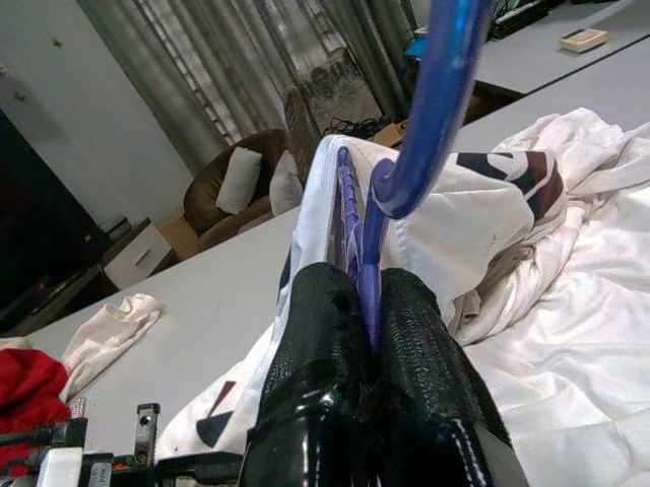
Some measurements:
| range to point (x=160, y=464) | 24.4 centimetres |
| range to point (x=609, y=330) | 25.9 centimetres |
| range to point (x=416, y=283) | 8.0 centimetres |
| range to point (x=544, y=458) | 21.1 centimetres |
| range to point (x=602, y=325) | 26.4 centimetres |
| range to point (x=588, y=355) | 24.7 centimetres |
